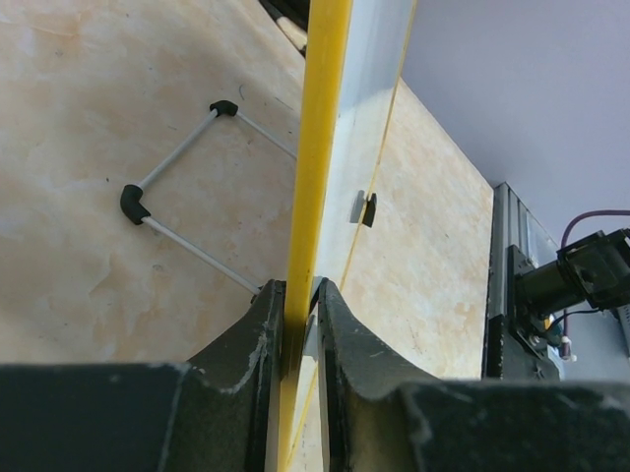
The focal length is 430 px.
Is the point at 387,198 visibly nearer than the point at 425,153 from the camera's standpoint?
Yes

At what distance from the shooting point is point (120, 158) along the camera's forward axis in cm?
26.0

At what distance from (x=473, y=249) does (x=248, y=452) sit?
22.17 inches

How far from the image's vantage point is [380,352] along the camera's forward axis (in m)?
0.091

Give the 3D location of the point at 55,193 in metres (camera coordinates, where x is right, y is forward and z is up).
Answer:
(-0.139, 0.222, 0.023)

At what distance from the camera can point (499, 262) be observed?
60.9 cm

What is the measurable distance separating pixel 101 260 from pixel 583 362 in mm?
683

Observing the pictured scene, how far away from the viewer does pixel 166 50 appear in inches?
13.48

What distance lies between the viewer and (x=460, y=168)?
27.91 inches

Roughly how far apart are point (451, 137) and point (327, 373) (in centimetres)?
81.6

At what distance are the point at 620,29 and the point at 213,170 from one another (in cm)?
70.0

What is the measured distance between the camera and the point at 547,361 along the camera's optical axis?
0.541 metres

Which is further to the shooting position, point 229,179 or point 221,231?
point 229,179

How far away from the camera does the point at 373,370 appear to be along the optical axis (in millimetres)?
80

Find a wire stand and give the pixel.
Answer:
(133, 205)

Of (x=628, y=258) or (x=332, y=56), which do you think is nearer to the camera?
(x=332, y=56)

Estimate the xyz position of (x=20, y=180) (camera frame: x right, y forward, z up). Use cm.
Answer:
(-15.2, 21.2, 2.9)

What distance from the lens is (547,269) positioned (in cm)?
56.2
